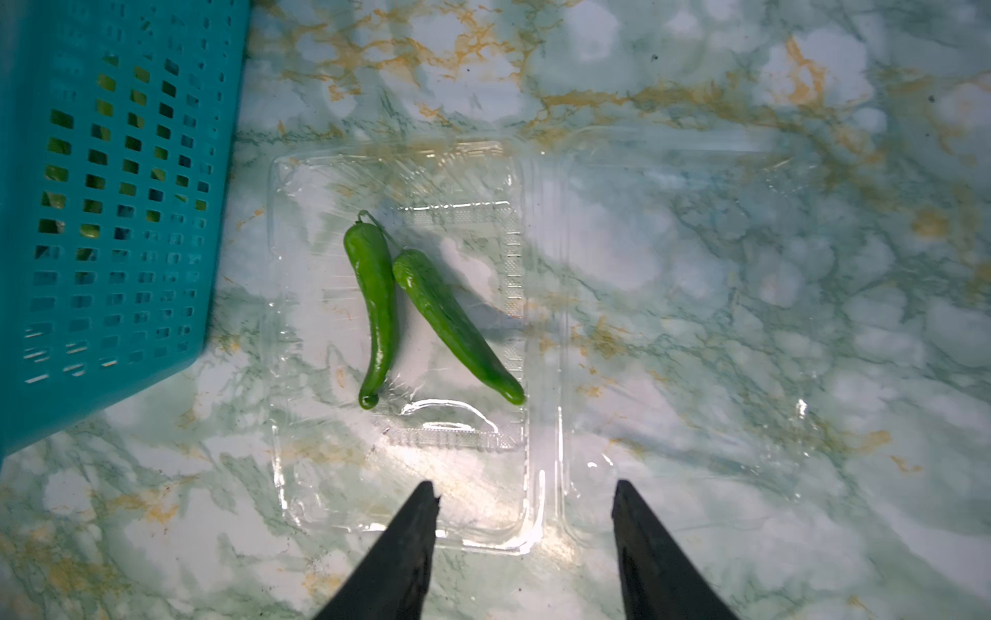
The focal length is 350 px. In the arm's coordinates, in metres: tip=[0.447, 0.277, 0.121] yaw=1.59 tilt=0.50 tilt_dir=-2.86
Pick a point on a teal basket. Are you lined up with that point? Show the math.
Teal basket: pixel (122, 74)
Going straight down, the gripper lands at: (539, 403)
Offset right in the image ≈ -0.196 m
Offset up in the image ≈ 0.152 m
Image right, in the arm's axes = (cos(yaw), sin(yaw)) = (cos(1.59), sin(1.59)) = (-0.019, 1.000)
Image up, in the arm's axes = (-sin(yaw), cos(yaw)) = (-1.000, -0.019)
Move = offset right × image right + offset up × image up = -0.196 × (-0.019, 1.000) + 0.152 × (-1.000, -0.019) = (-0.148, -0.199) m
New position = tip + move = (0.447, 0.277) + (-0.148, -0.199) = (0.299, 0.078) m
Distance to move = √((-0.148)² + (-0.199)²) = 0.248 m
Lined up (within 0.02 m)? 0.248 ≥ 0.02, so no
